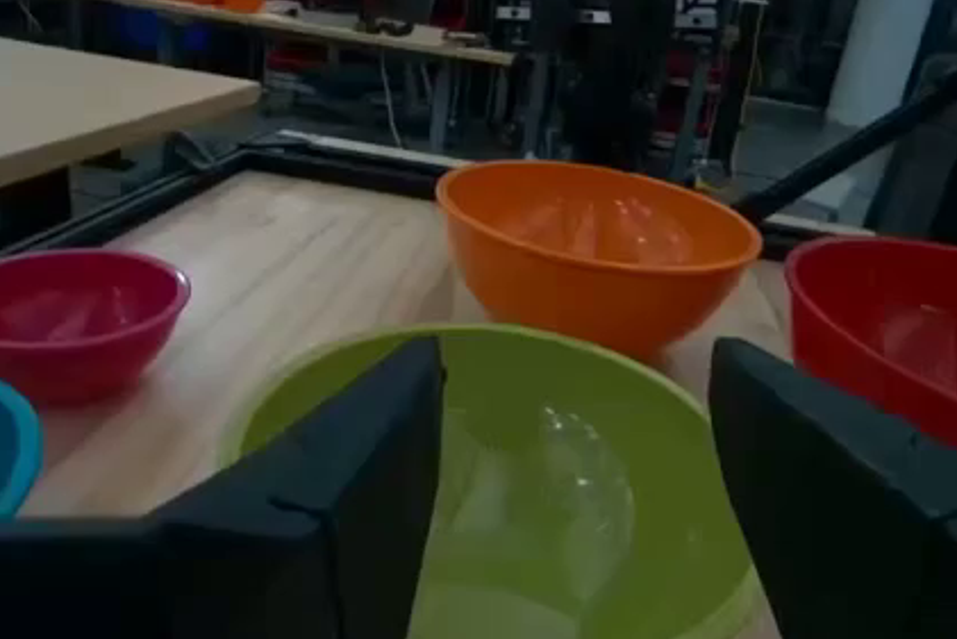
pre-approach fingertip alignment for the green bowl near 521,492: 13 mm to the left, 167 mm down
camera range to the green bowl near 521,492: 340 mm
